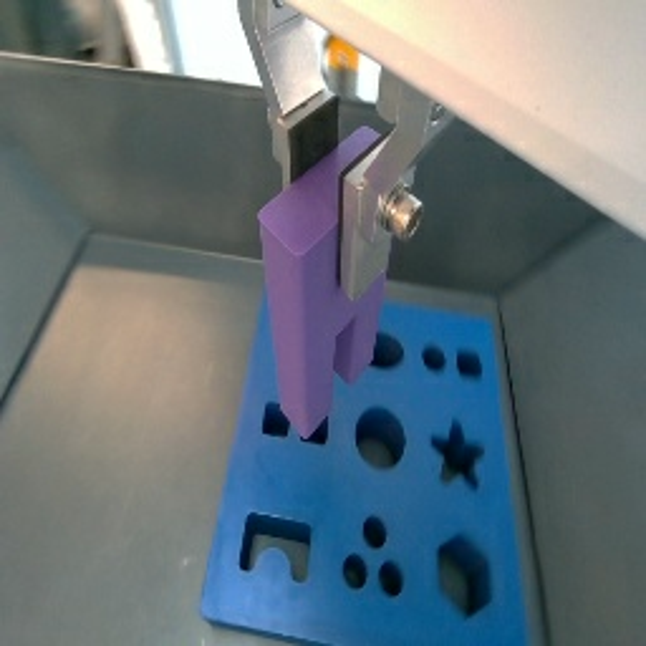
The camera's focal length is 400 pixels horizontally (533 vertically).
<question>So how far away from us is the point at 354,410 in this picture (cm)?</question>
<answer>34.3</answer>
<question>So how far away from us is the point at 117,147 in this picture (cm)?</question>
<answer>42.3</answer>
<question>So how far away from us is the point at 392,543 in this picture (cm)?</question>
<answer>29.6</answer>
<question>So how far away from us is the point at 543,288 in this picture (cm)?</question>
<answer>41.9</answer>
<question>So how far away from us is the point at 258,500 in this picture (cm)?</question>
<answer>30.6</answer>
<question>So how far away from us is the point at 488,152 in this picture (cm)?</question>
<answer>37.8</answer>
